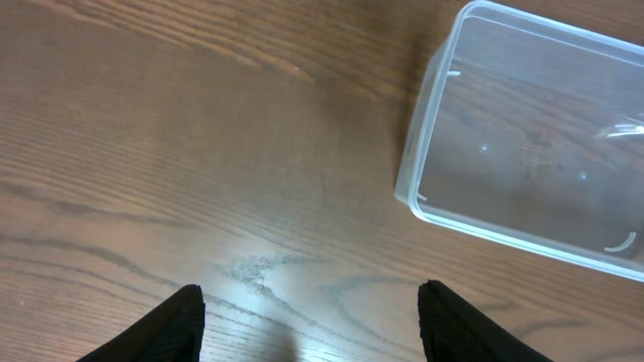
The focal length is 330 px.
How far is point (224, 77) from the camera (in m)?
0.346
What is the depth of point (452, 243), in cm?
35.9
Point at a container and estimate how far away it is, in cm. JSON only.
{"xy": [521, 171], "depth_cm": 36.2}
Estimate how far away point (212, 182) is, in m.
0.346
